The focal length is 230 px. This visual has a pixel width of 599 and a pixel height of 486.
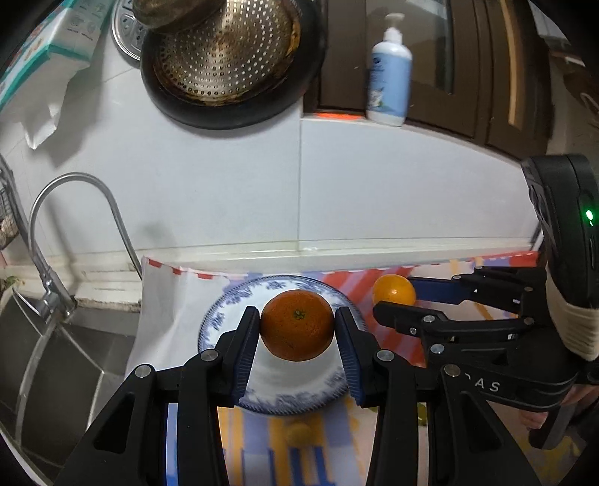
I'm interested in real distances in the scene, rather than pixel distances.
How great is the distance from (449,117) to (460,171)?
116mm

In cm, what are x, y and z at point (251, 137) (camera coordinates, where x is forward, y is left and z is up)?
(26.0, 5.7, 14.7)

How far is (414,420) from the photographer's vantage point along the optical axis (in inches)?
1.75

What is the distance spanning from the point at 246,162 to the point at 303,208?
0.105 meters

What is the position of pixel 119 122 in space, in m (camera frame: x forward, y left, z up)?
(0.210, 0.249, 0.185)

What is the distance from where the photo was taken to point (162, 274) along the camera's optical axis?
0.284m

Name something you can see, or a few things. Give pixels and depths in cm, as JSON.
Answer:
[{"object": "dark orange", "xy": [297, 324], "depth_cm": 10.9}]

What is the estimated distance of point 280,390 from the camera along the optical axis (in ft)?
0.724

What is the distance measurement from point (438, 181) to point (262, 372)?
383mm

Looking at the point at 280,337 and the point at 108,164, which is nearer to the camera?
the point at 280,337

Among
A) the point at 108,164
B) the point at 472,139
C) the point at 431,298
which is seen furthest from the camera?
the point at 472,139

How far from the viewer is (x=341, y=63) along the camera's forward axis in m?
0.256

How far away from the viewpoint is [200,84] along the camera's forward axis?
0.588 ft

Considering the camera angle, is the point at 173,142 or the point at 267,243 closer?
the point at 173,142

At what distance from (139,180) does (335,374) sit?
37.1 centimetres

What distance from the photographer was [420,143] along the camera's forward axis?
275 millimetres

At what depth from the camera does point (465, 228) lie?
14.88 inches

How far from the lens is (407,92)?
24.2cm
